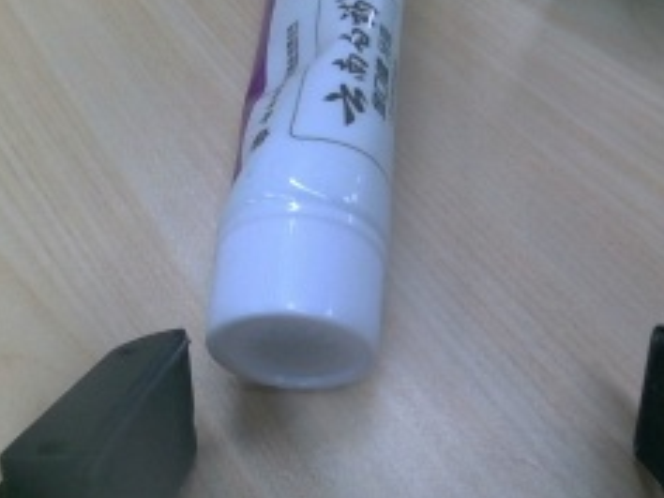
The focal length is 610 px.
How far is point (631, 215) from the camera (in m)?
0.128
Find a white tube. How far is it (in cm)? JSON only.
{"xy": [302, 237], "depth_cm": 9.1}
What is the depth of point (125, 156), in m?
0.140
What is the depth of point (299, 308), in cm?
8.8
